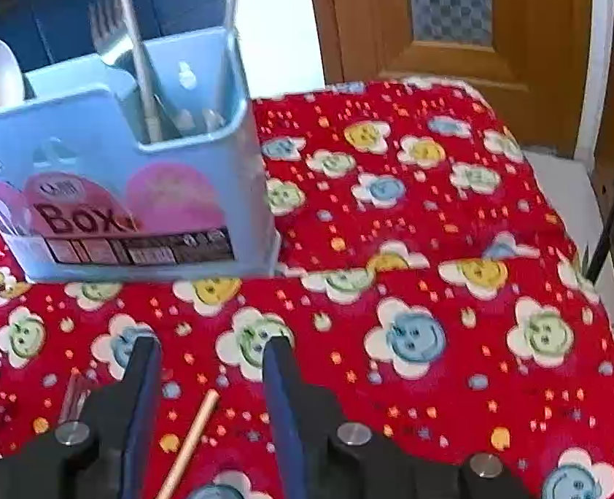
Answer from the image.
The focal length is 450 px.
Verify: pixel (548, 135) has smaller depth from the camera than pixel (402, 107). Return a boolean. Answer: false
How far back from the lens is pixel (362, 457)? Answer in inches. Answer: approximately 2.9 inches
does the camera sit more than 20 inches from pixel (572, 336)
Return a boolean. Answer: false
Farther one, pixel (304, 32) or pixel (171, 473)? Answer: pixel (304, 32)
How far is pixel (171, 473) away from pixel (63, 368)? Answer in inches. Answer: approximately 3.7 inches
